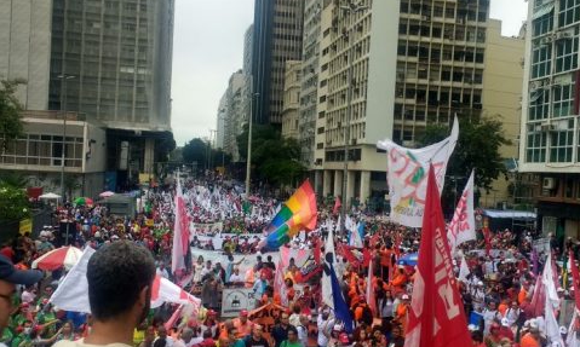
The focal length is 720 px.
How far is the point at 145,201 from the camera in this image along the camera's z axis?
44844 mm

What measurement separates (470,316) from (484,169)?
4395cm

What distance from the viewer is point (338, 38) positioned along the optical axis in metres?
76.7

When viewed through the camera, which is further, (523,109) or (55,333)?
(523,109)

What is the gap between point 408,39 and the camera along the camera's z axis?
65.3 meters

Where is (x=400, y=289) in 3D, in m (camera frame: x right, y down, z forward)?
(2.39, 2.52, 15.65)

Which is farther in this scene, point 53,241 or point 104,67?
point 104,67

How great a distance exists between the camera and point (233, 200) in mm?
46880

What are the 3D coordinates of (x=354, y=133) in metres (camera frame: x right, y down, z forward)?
(6.15, -3.82, 69.07)

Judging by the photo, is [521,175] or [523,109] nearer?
[523,109]

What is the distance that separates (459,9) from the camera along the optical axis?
66.2 meters

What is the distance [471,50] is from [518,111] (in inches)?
430

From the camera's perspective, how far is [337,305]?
40.5 ft

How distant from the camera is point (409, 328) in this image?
5846 mm

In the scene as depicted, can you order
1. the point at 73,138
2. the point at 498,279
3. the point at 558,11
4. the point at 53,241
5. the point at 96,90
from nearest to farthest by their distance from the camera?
1. the point at 498,279
2. the point at 53,241
3. the point at 558,11
4. the point at 73,138
5. the point at 96,90

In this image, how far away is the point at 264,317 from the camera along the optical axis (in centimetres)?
1260

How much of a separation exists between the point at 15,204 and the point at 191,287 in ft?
42.4

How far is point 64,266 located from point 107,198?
2176 centimetres

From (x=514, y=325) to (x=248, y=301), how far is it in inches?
223

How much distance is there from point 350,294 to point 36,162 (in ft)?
139

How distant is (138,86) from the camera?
6760 centimetres

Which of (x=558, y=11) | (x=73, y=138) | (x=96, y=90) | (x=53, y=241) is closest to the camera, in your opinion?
(x=53, y=241)

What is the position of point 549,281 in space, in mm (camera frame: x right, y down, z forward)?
(4819, 2006, 13316)
